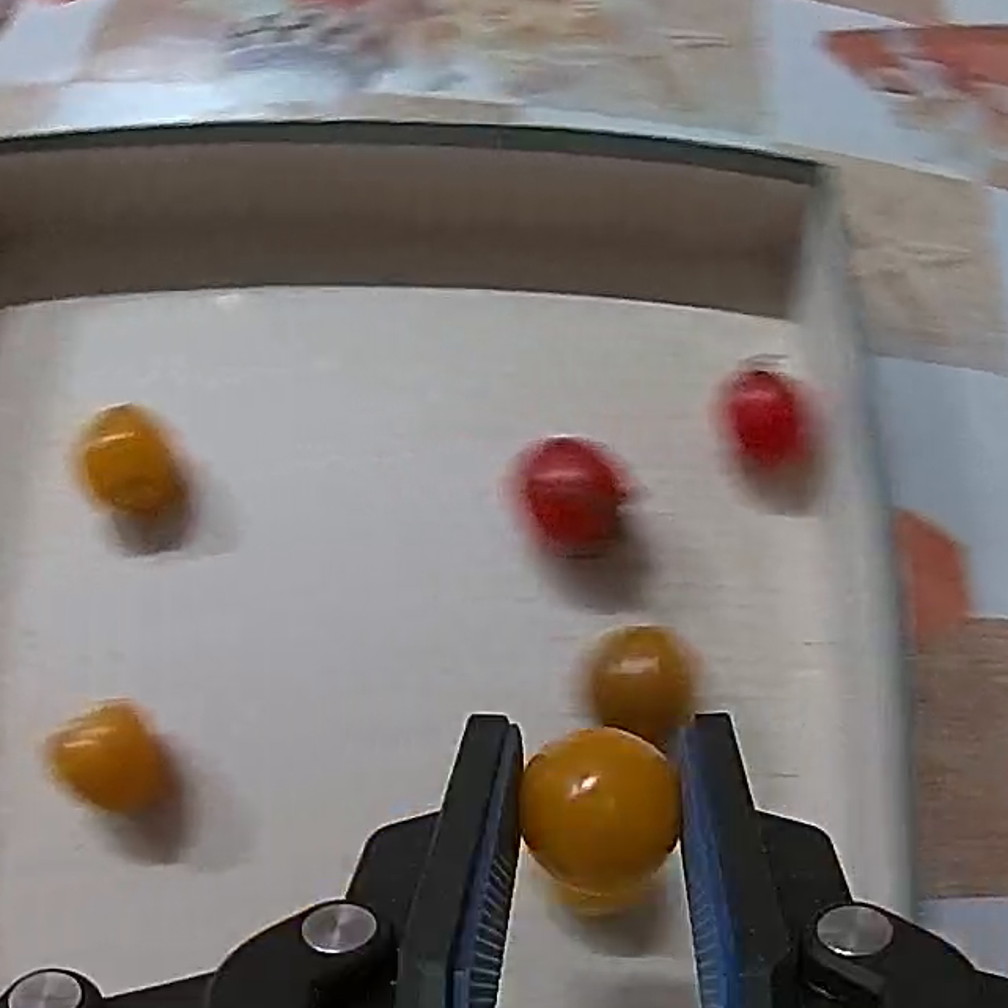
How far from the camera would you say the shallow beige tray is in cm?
21.2cm.

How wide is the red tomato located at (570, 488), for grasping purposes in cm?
1.9cm.

